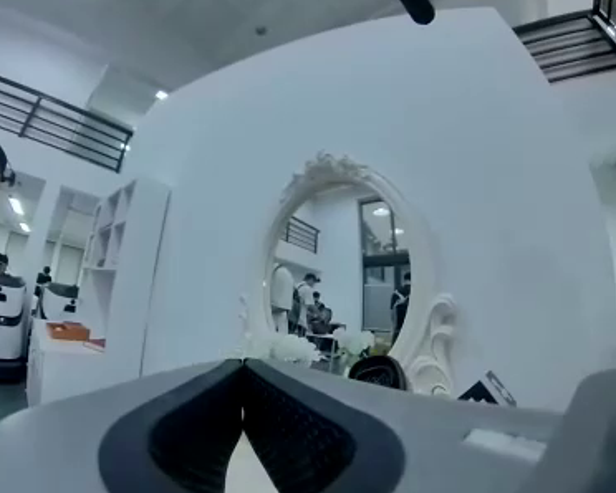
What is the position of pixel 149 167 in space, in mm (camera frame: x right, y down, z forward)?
(-1539, -788, 2063)

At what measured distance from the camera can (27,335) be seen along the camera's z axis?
1573mm

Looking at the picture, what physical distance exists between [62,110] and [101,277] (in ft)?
10.515

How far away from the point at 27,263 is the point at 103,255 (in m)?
1.876

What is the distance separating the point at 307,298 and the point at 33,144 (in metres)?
4.091

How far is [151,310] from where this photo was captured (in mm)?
1366

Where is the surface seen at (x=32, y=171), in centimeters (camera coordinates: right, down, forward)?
(-356.1, -98.2, 193.3)

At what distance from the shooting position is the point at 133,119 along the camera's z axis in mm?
3676

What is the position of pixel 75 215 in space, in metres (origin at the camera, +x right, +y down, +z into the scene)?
(-3.879, -0.483, 3.035)

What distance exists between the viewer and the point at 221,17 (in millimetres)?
3176

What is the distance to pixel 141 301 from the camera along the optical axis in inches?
52.74

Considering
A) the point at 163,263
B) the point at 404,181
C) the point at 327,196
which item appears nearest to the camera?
the point at 404,181

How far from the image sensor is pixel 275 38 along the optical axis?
378.2cm

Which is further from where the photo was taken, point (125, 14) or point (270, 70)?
point (125, 14)

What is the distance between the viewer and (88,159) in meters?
2.673

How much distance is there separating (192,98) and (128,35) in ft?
10.630

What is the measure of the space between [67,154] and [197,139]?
2.793 metres

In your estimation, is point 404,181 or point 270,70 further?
point 270,70

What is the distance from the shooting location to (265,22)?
3.453m

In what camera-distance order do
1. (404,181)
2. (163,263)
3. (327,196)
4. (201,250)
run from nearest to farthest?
(404,181)
(327,196)
(201,250)
(163,263)

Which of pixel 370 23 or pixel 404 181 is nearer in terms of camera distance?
pixel 404 181

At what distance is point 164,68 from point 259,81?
4.224m

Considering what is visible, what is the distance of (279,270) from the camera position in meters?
0.848
